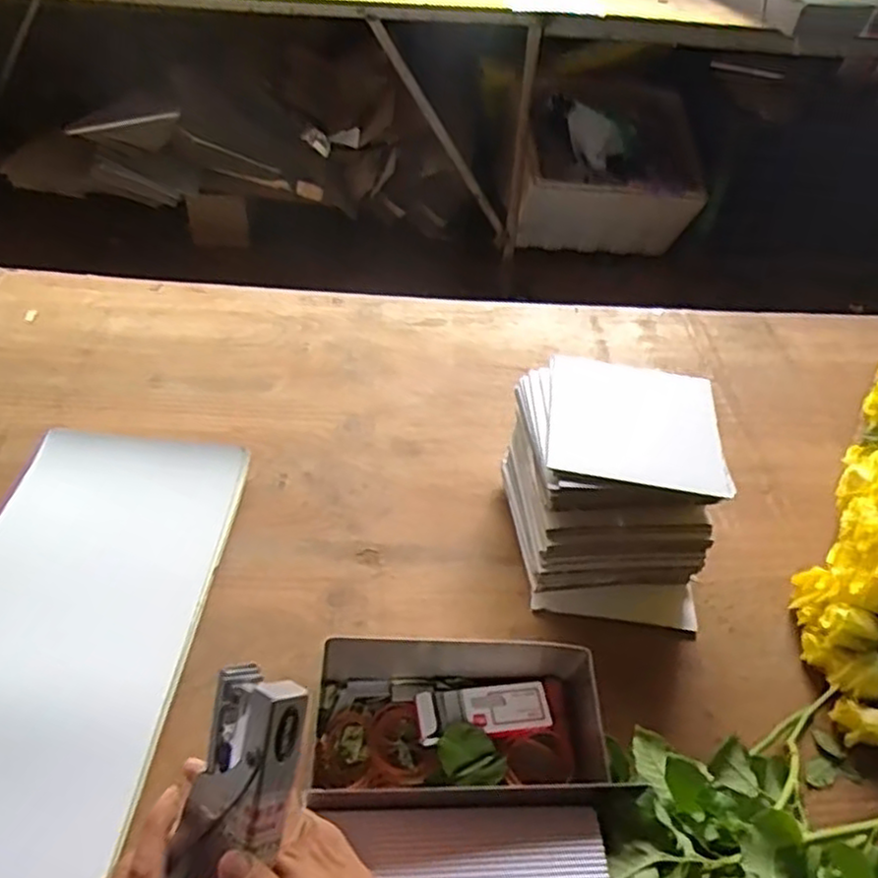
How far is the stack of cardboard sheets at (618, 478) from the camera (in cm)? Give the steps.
Opposite edges: (618, 364), (618, 620)
Real span ~ 25.4 cm
Span in the image = 620 - 364 = 256 px
Focal length ~ 710 px
Distance from the camera = focal length * real span / span in the image = 710 * 25.4 / 256 = 70.4 cm
